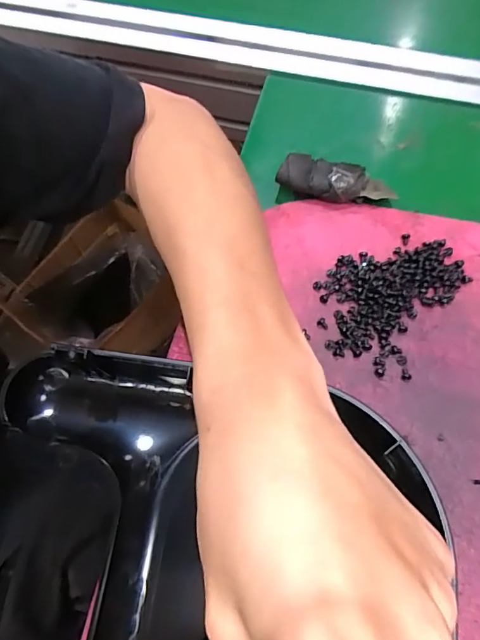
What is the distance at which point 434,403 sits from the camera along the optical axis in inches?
9.31

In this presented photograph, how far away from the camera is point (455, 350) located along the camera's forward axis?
24.5cm

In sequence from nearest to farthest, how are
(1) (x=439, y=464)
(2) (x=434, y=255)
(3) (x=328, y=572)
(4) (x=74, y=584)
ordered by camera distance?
(3) (x=328, y=572) < (1) (x=439, y=464) < (2) (x=434, y=255) < (4) (x=74, y=584)

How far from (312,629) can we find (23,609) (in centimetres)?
36.5

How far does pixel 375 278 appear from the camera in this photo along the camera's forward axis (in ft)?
0.837

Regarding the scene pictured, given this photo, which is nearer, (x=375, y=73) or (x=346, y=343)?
(x=346, y=343)

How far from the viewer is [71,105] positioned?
0.794ft

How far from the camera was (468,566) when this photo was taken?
0.688 feet

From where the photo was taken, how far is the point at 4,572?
360 mm

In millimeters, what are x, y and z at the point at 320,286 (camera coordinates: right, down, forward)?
(47, -19, 257)

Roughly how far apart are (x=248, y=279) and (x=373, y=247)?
11.0 centimetres

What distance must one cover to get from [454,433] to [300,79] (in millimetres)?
262

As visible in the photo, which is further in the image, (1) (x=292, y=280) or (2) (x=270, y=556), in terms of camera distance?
(1) (x=292, y=280)

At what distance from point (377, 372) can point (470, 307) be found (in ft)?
0.224

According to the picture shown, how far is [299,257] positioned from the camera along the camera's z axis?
10.54 inches

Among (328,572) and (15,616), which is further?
(15,616)

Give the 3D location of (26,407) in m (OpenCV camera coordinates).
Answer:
(-0.106, 0.044, 0.221)

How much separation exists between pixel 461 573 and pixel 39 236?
1063 mm

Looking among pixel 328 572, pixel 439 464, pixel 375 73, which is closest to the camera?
pixel 328 572

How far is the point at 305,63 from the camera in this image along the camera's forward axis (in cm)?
33.8

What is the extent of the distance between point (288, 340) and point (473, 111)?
24.8 cm

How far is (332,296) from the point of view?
0.256 m

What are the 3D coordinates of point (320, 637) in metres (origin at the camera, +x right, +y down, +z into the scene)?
(0.018, 0.071, 0.099)
